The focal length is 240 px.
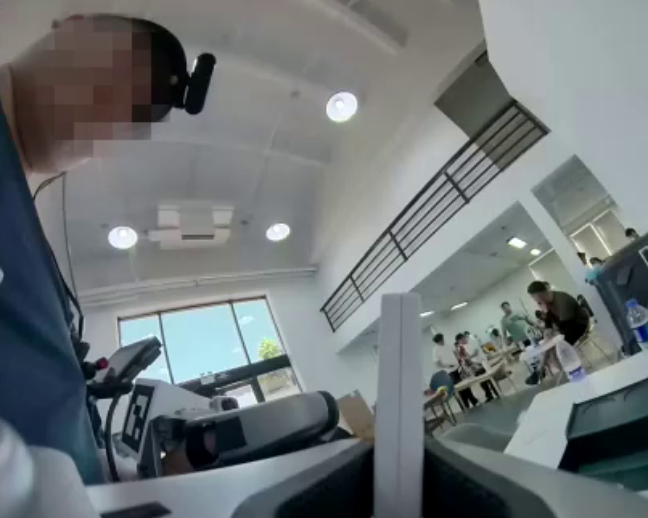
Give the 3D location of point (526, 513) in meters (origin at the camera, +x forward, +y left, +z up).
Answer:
(0.022, -0.042, -0.057)

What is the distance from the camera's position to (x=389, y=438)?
0.074 metres

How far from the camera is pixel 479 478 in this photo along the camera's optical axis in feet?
0.134

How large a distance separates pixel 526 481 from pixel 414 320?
0.239 ft

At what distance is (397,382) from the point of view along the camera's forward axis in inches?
3.32

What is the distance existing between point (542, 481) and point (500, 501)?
1.7 centimetres

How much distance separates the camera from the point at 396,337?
94 millimetres

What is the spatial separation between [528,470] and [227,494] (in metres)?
0.090

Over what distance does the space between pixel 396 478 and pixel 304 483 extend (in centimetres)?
3.8

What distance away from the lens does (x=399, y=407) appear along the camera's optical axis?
0.079 m

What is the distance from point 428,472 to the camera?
0.062 metres

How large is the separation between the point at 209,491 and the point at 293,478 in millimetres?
25

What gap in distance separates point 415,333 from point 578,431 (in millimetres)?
358

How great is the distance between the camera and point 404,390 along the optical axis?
0.269ft

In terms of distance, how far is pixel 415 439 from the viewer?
7.0 centimetres

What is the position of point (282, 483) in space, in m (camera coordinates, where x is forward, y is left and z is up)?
(0.054, 0.017, -0.062)

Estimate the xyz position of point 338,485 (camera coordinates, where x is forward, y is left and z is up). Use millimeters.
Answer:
(59, 0, -72)

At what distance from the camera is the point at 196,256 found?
4.026 metres
